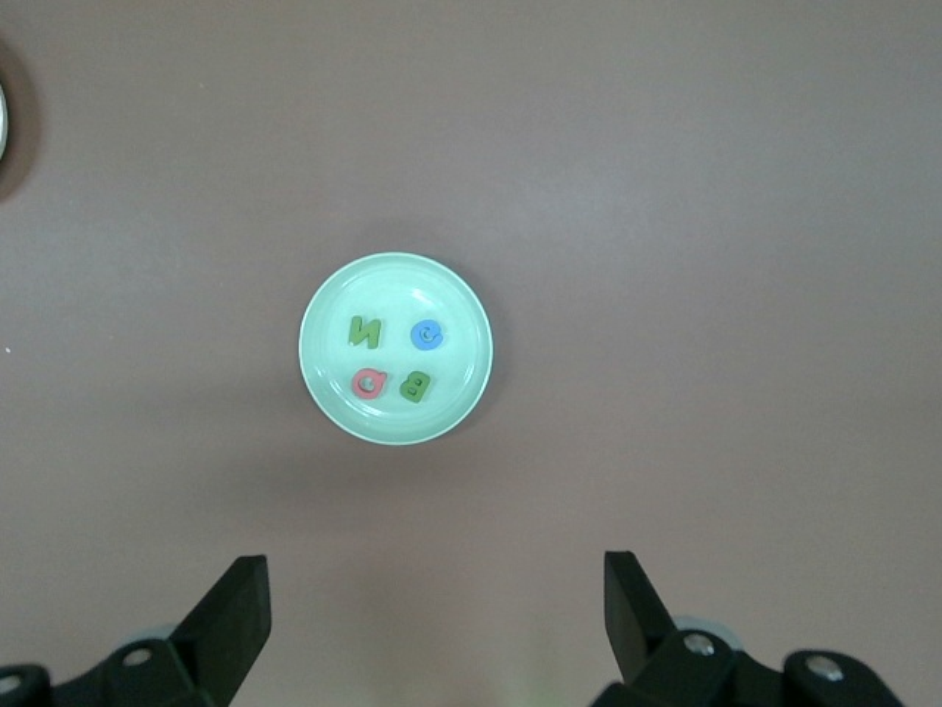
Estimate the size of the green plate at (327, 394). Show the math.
True size ≈ 20.0 cm
Opposite edges: (299, 349), (493, 349)
Size in the image = 493 − 299 = 194 px
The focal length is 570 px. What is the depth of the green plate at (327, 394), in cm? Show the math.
Depth = focal length × true size ÷ size in the image = 570 × 20.0 ÷ 194 = 58.8 cm
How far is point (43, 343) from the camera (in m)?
0.61
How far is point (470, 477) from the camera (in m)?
0.63
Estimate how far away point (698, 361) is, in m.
0.61
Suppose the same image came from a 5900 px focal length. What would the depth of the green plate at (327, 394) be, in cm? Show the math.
Depth = focal length × true size ÷ size in the image = 5900 × 20.0 ÷ 194 = 608.2 cm
